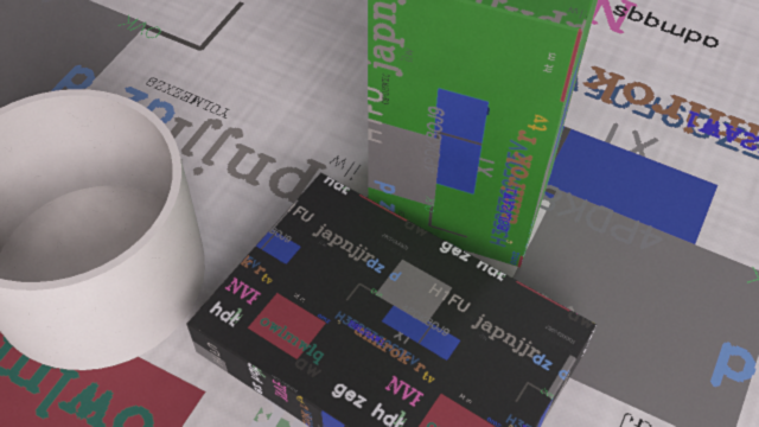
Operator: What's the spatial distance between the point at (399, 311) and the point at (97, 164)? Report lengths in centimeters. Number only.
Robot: 16.8
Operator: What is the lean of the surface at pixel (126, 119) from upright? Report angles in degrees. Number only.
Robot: 0
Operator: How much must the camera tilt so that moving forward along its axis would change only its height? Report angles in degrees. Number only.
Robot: 35
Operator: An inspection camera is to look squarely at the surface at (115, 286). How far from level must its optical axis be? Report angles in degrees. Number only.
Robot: 0
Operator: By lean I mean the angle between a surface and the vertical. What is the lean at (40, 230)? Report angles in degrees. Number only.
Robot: 90
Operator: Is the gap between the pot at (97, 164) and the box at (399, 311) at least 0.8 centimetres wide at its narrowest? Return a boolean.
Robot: True
